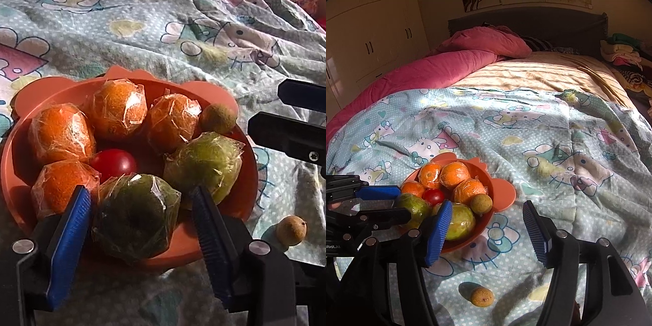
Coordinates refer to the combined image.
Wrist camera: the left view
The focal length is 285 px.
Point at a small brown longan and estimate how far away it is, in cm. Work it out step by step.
Pixel: (217, 117)
Edges: (199, 116), (236, 121)
Size in pixels = √((236 - 199)² + (121 - 116)²) = 37 px
Real size ≈ 2.4 cm
Depth = focal length × real size / size in pixels = 285 × 2.4 / 37 = 18.5 cm
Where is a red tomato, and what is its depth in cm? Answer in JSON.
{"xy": [114, 163], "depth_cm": 16.5}
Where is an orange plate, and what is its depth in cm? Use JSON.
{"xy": [11, 172], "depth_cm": 15.1}
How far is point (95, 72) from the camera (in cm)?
21.8
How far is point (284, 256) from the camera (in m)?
0.07
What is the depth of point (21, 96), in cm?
18.7
